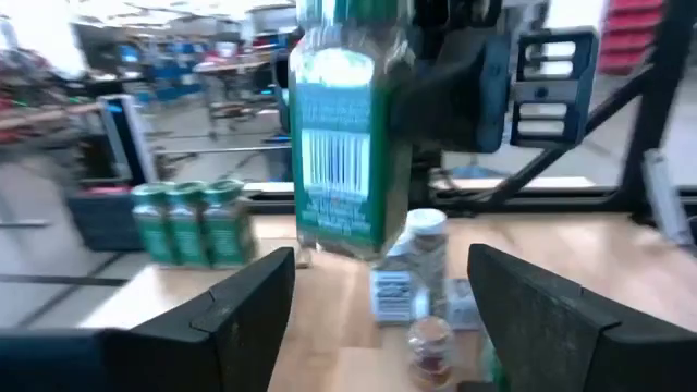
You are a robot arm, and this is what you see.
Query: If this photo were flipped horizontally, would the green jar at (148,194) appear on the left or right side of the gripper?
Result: Right
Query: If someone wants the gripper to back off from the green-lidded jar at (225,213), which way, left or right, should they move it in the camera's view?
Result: Right
